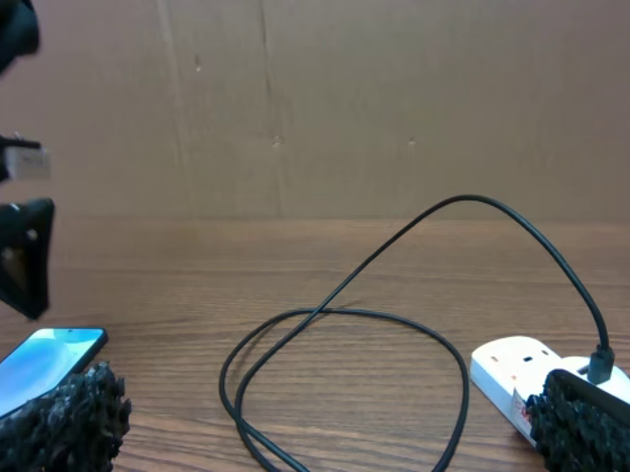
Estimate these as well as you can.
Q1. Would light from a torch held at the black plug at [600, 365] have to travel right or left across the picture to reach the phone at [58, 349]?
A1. Left.

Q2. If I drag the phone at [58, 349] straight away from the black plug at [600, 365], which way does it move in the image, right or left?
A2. Left.

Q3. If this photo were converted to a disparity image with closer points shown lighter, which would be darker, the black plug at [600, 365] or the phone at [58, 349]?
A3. The phone.

